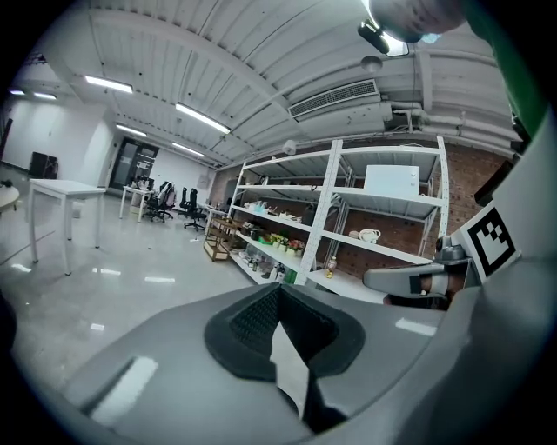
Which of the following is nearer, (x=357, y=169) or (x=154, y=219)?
(x=357, y=169)

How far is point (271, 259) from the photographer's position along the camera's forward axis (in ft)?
7.26

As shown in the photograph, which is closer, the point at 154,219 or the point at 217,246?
the point at 217,246

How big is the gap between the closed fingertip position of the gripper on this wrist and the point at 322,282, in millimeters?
1142

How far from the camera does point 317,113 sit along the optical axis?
1570 mm

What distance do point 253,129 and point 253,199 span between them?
173.0 centimetres

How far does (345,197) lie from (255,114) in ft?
7.99

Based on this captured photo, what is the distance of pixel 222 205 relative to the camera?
12.804 ft

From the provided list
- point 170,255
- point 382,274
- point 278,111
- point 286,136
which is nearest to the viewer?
point 382,274

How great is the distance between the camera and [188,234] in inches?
117.79

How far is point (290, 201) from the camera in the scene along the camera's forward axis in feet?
7.71

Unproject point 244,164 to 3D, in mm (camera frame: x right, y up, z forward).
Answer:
(-714, 1182, 2664)

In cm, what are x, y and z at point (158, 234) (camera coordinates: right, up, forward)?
(-254.6, -32.1, 225.2)

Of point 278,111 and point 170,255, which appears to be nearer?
point 170,255

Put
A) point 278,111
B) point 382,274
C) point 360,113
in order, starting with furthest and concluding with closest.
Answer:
point 278,111, point 360,113, point 382,274

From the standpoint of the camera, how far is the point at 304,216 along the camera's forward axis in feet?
4.54

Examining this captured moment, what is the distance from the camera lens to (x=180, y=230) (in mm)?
3041

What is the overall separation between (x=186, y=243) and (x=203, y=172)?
4.47 m

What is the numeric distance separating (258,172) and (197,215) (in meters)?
2.45

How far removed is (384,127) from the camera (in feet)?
4.03

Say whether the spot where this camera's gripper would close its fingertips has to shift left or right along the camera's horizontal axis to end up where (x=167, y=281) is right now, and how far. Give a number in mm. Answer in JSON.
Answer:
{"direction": "left", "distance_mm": 1245}

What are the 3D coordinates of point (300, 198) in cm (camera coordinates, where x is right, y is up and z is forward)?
(38.6, 34.5, 213.0)

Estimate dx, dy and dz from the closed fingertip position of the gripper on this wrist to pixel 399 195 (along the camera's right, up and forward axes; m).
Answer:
(0.910, 0.237, 0.663)

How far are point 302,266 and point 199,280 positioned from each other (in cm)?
128.2

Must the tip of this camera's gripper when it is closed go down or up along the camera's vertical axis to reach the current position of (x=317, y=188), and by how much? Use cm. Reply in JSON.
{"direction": "up", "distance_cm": 37.1}

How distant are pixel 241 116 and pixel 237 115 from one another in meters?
0.10

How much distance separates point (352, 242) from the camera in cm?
96.2
